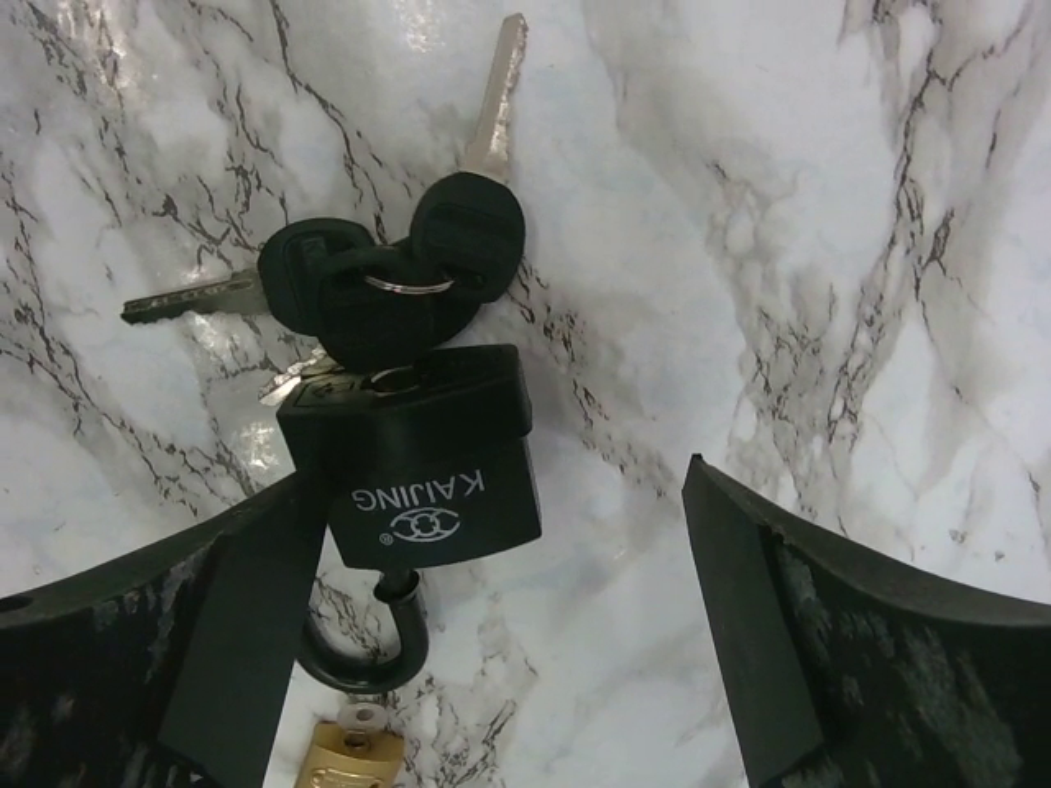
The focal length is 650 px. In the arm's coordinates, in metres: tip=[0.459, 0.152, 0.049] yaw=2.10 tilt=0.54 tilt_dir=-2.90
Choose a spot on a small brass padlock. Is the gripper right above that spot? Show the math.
Small brass padlock: at (345, 759)
Spot straight below the gripper: (500, 472)
Offset right in the picture: about -0.049 m
Offset up in the picture: about -0.104 m
Picture right, in the arm's axes = (cos(yaw), sin(yaw)) = (cos(2.10), sin(2.10)) = (-0.505, 0.863)
Picture up, in the arm's axes = (-sin(yaw), cos(yaw)) = (-0.863, -0.505)
Move = offset right * picture right + offset up * picture up = -0.049 * (-0.505, 0.863) + (-0.104) * (-0.863, -0.505) = (0.114, 0.010) m
New position = tip + move = (0.459, 0.152) + (0.114, 0.010) = (0.573, 0.162) m
Distance to move = sqrt(0.114^2 + 0.010^2) = 0.114 m
Lined up (within 0.02 m)? 0.114 >= 0.02, so no
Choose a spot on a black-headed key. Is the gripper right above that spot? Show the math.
Black-headed key: at (468, 222)
Spot straight below the gripper: (500, 472)
Offset right in the picture: about -0.004 m
Offset up in the picture: about 0.057 m
Picture right, in the arm's axes = (cos(yaw), sin(yaw)) = (cos(2.10), sin(2.10)) = (-0.505, 0.863)
Picture up, in the arm's axes = (-sin(yaw), cos(yaw)) = (-0.863, -0.505)
Move = offset right * picture right + offset up * picture up = -0.004 * (-0.505, 0.863) + 0.057 * (-0.863, -0.505) = (-0.047, -0.032) m
New position = tip + move = (0.459, 0.152) + (-0.047, -0.032) = (0.412, 0.120) m
Distance to move = sqrt((-0.047)^2 + (-0.032)^2) = 0.057 m
Lined up (within 0.02 m)? 0.057 >= 0.02, so no
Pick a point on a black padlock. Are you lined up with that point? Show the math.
Black padlock: at (417, 447)
Spot straight below the gripper: (500, 472)
Offset right in the picture: about -0.019 m
Offset up in the picture: about 0.010 m
Picture right, in the arm's axes = (cos(yaw), sin(yaw)) = (cos(2.10), sin(2.10)) = (-0.505, 0.863)
Picture up, in the arm's axes = (-sin(yaw), cos(yaw)) = (-0.863, -0.505)
Move = offset right * picture right + offset up * picture up = -0.019 * (-0.505, 0.863) + 0.010 * (-0.863, -0.505) = (0.001, -0.021) m
New position = tip + move = (0.459, 0.152) + (0.001, -0.021) = (0.460, 0.131) m
Distance to move = sqrt(0.001^2 + (-0.021)^2) = 0.021 m
Lined up (within 0.02 m)? 0.021 >= 0.02, so no
